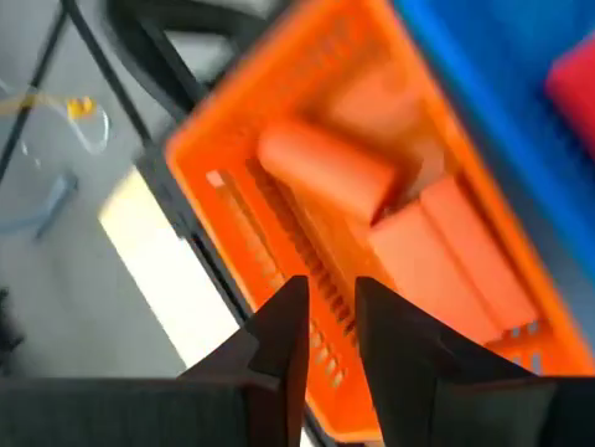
**Which is it in the photo: is the blue tray at 491,41 to the left or to the right of the orange tray at 335,72?**
right

**To reach the pale orange block at 453,215, which vertical direction in the picture must the blue tray at 491,41 travel?**
down

**Which way along the image's horizontal axis does the pale orange block at 453,215 need to go to meet the orange tray at 335,72? Reply with left or right.**
left

**Which way does the pale orange block at 453,215 have to go in the picture to reach the orange tray at 335,72? Up or down?**
up

**Would the pale orange block at 453,215 turn out too wide for fingers spreading to 0.026 meters? Answer yes or no.**
no

